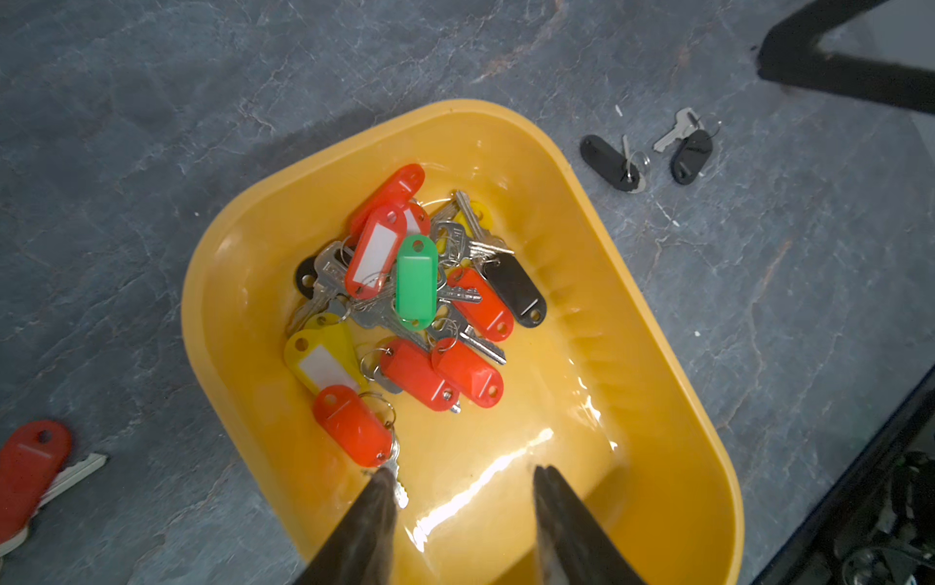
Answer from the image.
Were the photo printed and hung upside down on a wall, which of the black tag @ column 511, row 283 or the red-tagged key @ column 342, row 413 would be seen nearer the ceiling?
[1] the red-tagged key
[2] the black tag
[1] the red-tagged key
If x runs from the photo's left edge rightward, is the red-tagged key @ column 342, row 413's x minus the black tag @ column 511, row 283's x negative?
[1] yes
[2] no
[1] yes
Viewing this photo on a small screen that starts at the top and scrolls down, which of the red tag @ column 459, row 364 or the green-tagged key @ column 417, row 259 comes into view first?
[1] the red tag
[2] the green-tagged key
[2] the green-tagged key
Which appears later when sweeping across the photo from right to left, the red-tagged key @ column 342, row 413 or the black tag @ column 511, row 283?
[1] the red-tagged key
[2] the black tag
[1] the red-tagged key
